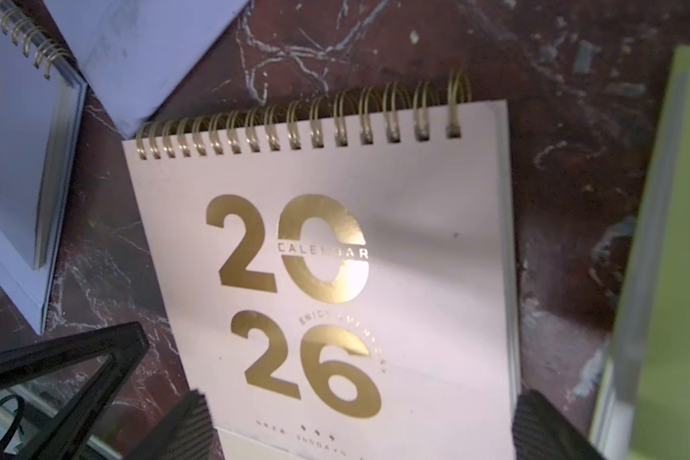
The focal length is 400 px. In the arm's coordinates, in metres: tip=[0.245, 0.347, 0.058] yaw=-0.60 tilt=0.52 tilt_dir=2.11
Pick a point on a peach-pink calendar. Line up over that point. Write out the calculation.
Peach-pink calendar: at (414, 265)
Where the gripper would land: (413, 330)
Offset right in the image ≈ 0.000 m
Offset up in the image ≈ 0.022 m
Image right, in the arm's axes = (cos(yaw), sin(yaw)) = (cos(-0.60), sin(-0.60)) = (0.825, -0.565)
Image up, in the arm's axes = (-sin(yaw), cos(yaw)) = (0.565, 0.825)
Move = offset right * image right + offset up * image up = 0.000 * (0.825, -0.565) + 0.022 * (0.565, 0.825) = (0.012, 0.018) m
Target = tip + move = (0.245, 0.347) + (0.012, 0.018) = (0.257, 0.365) m
Distance to move = sqrt(0.012^2 + 0.018^2) = 0.022 m
Already lined up (within 0.02 m)? 0.022 >= 0.02, so no
